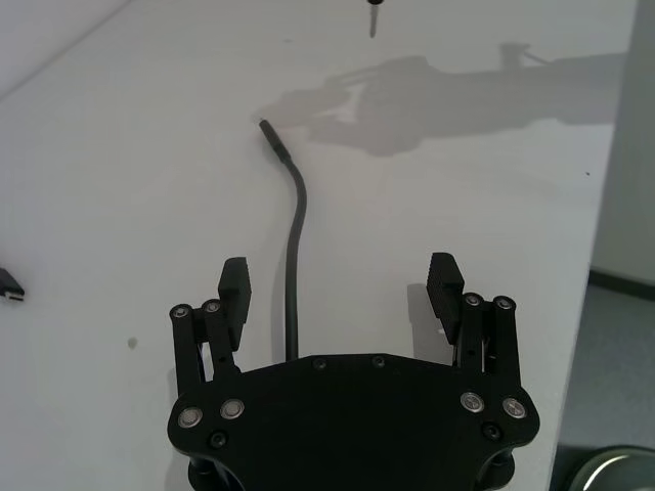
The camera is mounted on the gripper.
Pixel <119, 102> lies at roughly thirty-seven centimetres from the camera.
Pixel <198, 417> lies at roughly ten centimetres from the camera.
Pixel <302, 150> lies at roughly twenty-eight centimetres from the camera.
